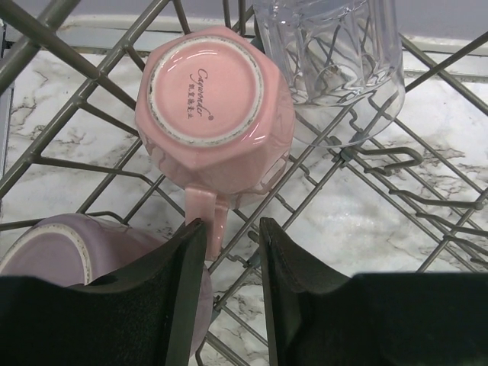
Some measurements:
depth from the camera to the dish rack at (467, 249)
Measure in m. Its depth is about 0.27 metres.
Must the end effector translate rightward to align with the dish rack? yep
